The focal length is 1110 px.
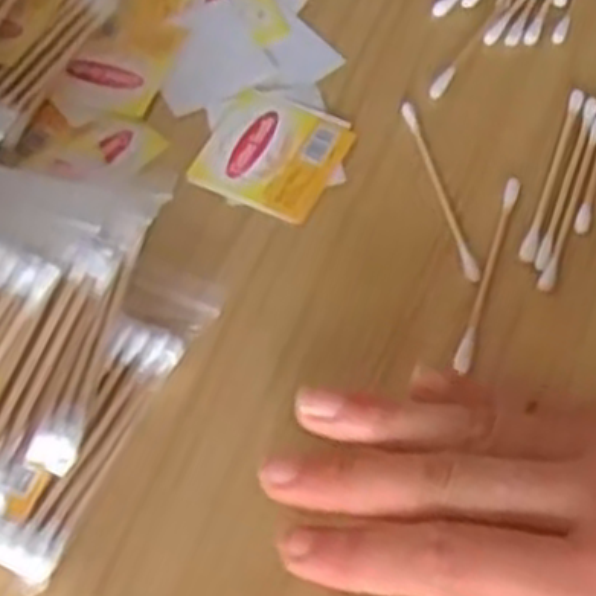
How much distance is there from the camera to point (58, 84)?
38.4 centimetres

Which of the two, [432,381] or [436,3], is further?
[436,3]

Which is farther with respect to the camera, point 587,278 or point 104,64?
point 104,64

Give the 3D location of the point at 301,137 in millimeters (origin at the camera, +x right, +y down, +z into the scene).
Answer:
(1, -54, 371)

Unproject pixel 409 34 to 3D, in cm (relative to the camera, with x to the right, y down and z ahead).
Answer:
(4.0, -9.5, 39.4)

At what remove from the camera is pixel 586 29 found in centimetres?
38.9

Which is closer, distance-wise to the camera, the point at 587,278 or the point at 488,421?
the point at 488,421

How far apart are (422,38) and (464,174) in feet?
0.206

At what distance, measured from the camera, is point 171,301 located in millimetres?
333

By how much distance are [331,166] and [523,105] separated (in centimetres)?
7.0

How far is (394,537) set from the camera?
27.4 cm

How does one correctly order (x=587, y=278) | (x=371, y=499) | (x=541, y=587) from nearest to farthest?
(x=541, y=587) < (x=371, y=499) < (x=587, y=278)

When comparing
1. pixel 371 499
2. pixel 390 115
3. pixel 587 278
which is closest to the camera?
pixel 371 499

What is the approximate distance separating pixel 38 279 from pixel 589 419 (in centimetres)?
14.4

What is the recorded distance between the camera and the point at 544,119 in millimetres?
369

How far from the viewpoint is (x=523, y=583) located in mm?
259

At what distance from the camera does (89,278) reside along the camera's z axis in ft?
0.972

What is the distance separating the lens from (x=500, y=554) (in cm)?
26.1

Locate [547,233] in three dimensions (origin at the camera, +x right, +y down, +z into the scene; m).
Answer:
(0.079, -0.020, 0.347)

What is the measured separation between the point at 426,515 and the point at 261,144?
147 millimetres

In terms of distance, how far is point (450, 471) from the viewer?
277 mm

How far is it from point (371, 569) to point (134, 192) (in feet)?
0.435

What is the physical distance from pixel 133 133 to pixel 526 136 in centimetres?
13.1
